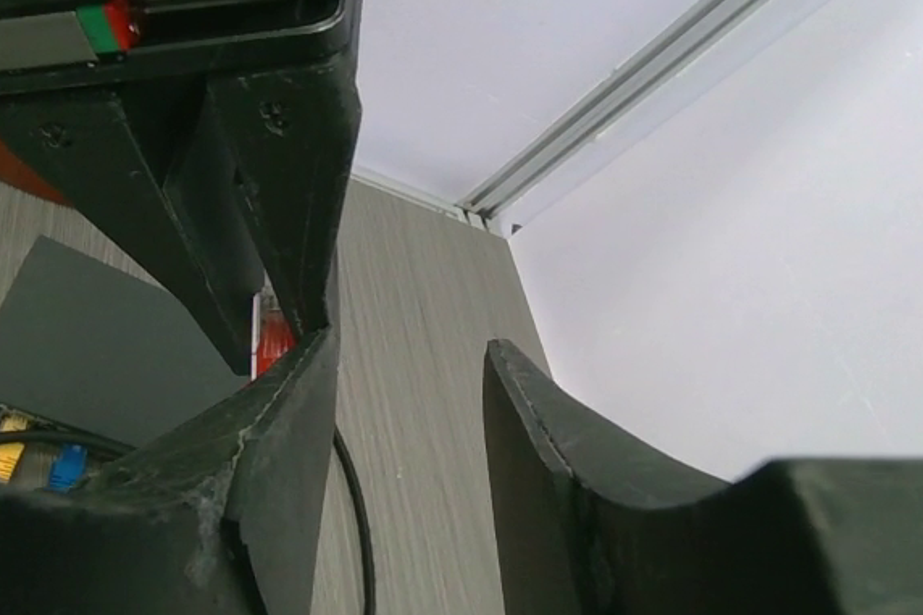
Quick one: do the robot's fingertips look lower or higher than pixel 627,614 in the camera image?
Higher
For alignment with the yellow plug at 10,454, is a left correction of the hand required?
Yes
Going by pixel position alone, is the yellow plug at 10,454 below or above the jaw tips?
Below
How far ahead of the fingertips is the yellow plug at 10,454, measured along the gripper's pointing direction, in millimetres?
54 mm
